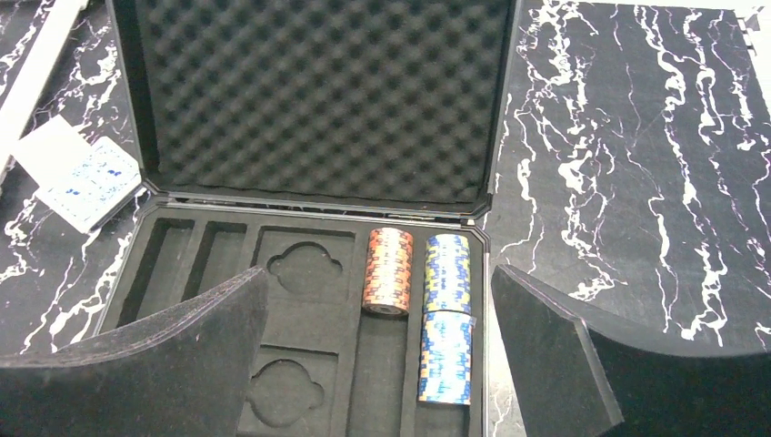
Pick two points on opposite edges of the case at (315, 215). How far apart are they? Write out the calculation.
Real size ≈ 31.7 cm
Endpoints: (143, 211), (474, 220)
Apparent size = √((474 - 143)² + (220 - 211)²) = 331 px
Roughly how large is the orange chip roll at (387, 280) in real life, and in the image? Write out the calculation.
Real size ≈ 7.3 cm
Endpoints: (385, 313), (391, 228)
Apparent size = √((391 - 385)² + (313 - 228)²) = 85 px
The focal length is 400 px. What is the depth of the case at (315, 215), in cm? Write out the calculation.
Distance from the camera = focal length × real size / apparent size = 400 × 31.7 / 331 = 38.3 cm
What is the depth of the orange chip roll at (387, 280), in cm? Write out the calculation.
Distance from the camera = focal length × real size / apparent size = 400 × 7.3 / 85 = 34.4 cm
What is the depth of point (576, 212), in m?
0.421
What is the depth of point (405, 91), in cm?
34.3
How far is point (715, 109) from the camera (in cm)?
47.0
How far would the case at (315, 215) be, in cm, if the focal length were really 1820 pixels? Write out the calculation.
Distance from the camera = focal length × real size / apparent size = 1820 × 31.7 / 331 = 174.3 cm
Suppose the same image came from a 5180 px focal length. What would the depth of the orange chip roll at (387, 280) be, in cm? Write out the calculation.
Distance from the camera = focal length × real size / apparent size = 5180 × 7.3 / 85 = 444.9 cm
